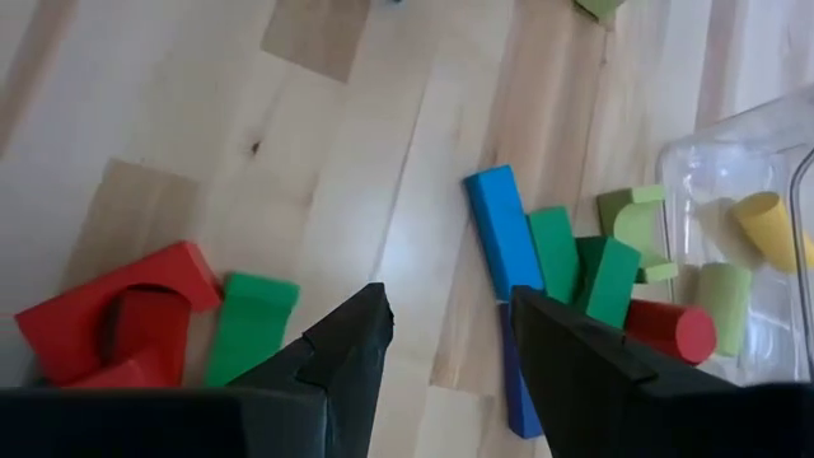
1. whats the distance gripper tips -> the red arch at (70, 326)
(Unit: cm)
14.1cm.
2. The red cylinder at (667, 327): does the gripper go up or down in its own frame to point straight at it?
Down.
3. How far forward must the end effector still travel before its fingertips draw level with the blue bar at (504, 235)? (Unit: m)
0.121m.
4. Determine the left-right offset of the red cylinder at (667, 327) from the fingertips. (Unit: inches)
5.0in right.
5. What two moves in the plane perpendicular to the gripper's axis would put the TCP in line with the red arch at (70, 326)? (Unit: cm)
13.5cm left, 2.8cm down.
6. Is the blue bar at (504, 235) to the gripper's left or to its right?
Right.
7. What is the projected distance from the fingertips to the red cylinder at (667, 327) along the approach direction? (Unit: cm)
9.3cm.
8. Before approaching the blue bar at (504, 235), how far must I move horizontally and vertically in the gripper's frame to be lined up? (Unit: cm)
4.0cm right, 2.8cm down.
